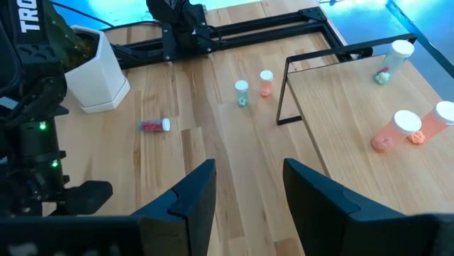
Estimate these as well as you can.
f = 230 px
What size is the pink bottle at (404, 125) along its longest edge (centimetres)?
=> It's about 6.4 centimetres long.
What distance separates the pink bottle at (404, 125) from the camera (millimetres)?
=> It's about 240 millimetres away.
